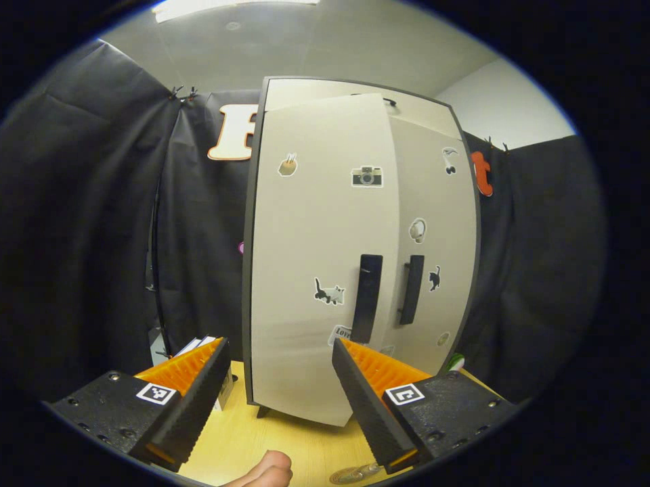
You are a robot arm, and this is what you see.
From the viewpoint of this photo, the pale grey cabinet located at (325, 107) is 13.1 in away.
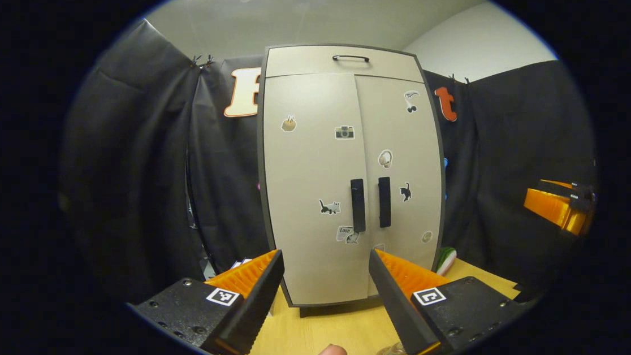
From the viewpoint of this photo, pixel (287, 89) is 15.9 in away.
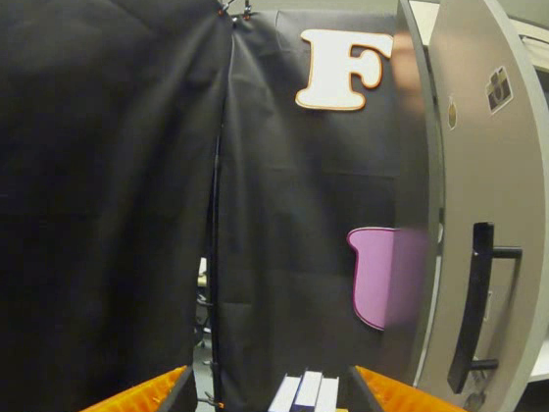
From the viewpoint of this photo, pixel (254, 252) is 29.7 in away.
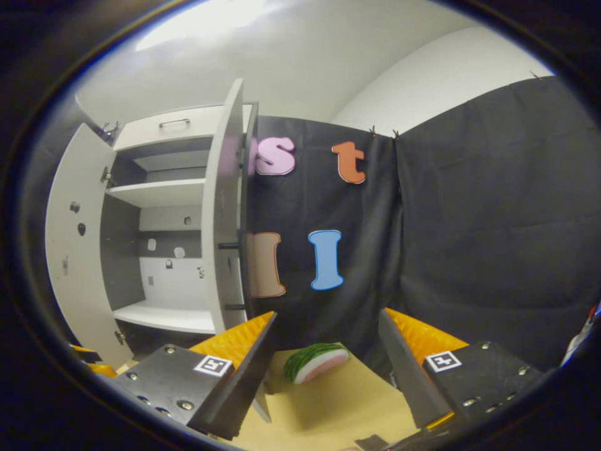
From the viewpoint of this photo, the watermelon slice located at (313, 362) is 23.3 in away.
